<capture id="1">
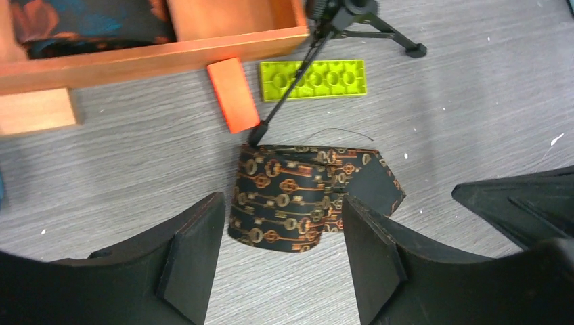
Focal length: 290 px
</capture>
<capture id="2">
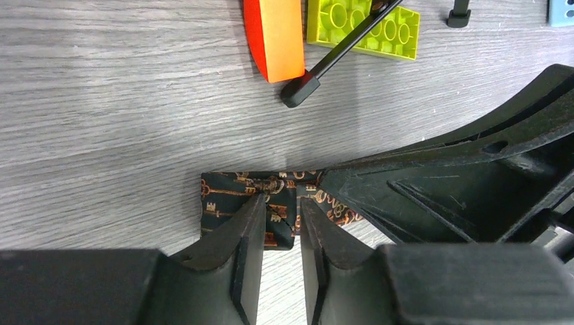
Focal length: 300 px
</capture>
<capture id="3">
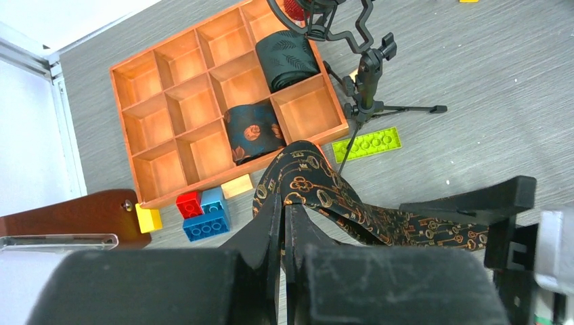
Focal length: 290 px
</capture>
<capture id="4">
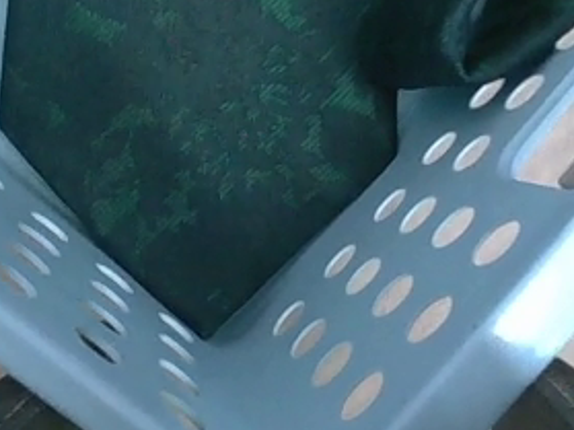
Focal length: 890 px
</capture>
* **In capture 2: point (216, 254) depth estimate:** 0.075 meters
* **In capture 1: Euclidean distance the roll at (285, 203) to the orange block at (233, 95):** 0.093 meters
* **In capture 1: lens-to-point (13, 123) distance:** 0.188 meters
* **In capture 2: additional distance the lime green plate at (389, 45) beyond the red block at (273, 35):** 0.066 meters
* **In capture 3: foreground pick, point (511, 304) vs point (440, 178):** Point (511, 304)
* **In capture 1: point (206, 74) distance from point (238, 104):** 0.037 meters
